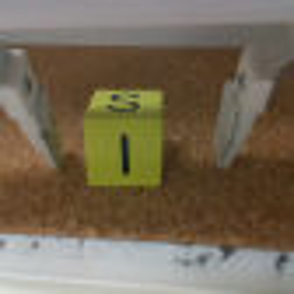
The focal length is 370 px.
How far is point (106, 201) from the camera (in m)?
0.157
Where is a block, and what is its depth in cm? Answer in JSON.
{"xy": [124, 141], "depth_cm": 16.1}
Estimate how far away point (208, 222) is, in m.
0.144
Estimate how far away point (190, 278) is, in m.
0.137
